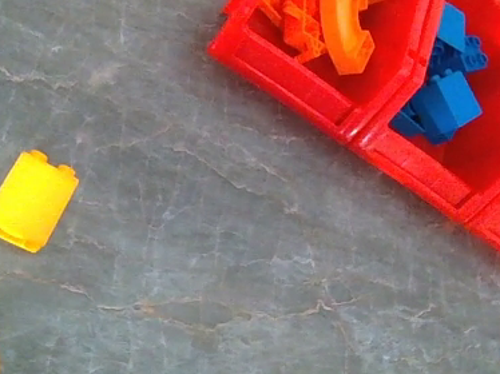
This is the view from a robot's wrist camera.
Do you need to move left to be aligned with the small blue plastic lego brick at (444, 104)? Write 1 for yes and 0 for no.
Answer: 0
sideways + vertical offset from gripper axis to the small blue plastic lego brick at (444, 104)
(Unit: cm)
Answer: right: 14.6 cm / down: 7.3 cm
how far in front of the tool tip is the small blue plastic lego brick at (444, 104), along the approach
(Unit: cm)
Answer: 30.3 cm
